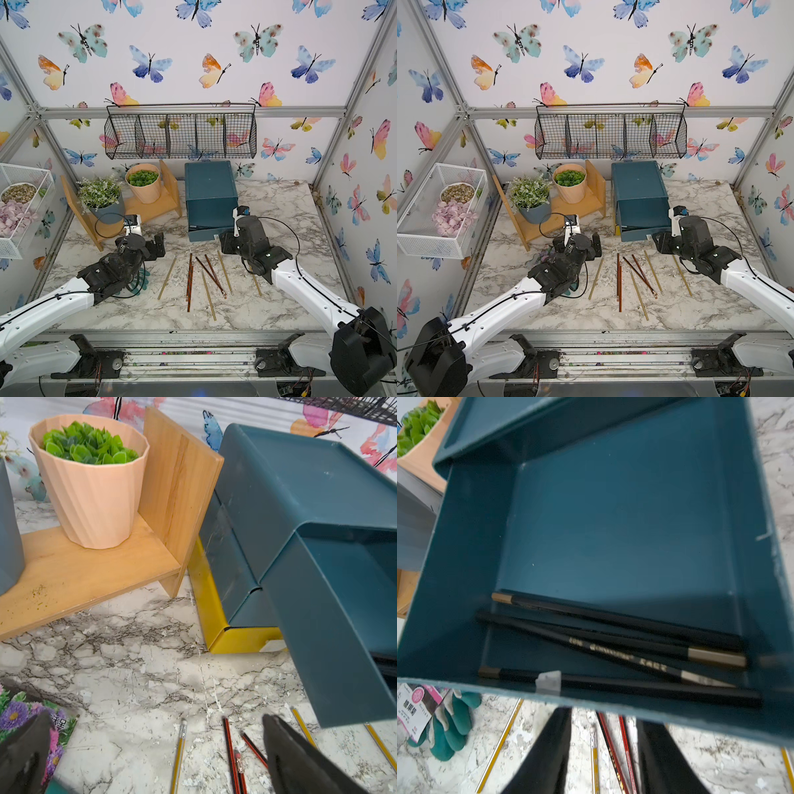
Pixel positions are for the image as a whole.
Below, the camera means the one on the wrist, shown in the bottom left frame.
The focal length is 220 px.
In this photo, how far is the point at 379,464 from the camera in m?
0.563

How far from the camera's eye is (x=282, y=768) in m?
0.087

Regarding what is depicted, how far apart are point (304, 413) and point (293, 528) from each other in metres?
0.381

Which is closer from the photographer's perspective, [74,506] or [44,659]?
[74,506]

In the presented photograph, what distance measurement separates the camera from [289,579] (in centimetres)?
21.5

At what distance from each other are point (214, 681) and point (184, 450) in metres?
0.288

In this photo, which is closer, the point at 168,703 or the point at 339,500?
the point at 339,500

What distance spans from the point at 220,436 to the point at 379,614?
380 mm

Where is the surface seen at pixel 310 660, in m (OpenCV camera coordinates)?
(0.084, 0.048, 0.194)

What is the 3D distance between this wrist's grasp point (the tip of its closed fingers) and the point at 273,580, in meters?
0.177

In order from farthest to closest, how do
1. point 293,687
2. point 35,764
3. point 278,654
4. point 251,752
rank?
point 278,654 > point 293,687 > point 251,752 > point 35,764

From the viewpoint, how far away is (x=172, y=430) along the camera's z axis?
26.9cm

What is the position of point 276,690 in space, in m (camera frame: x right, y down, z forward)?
(0.111, 0.133, 0.361)

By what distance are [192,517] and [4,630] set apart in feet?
0.831

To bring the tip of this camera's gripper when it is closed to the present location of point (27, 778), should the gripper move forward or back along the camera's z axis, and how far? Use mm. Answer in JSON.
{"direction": "back", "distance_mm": 20}

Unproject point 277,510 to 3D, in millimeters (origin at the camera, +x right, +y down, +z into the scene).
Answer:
(70, -73, 225)

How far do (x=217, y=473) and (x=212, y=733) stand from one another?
0.960 feet

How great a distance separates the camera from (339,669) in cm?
17.2

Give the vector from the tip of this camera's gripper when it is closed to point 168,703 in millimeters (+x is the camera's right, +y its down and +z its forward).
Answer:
(-23, 83, 201)

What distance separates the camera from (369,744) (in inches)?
14.17

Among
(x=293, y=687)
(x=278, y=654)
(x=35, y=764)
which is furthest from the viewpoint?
(x=278, y=654)

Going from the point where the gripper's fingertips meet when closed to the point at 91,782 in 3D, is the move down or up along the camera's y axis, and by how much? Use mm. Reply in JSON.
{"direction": "down", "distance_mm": 136}

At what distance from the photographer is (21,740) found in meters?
0.069

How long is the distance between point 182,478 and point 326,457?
0.588 feet

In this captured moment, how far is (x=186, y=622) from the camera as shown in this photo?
1.247ft

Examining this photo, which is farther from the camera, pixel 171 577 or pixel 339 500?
pixel 171 577

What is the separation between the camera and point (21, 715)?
0.212 meters
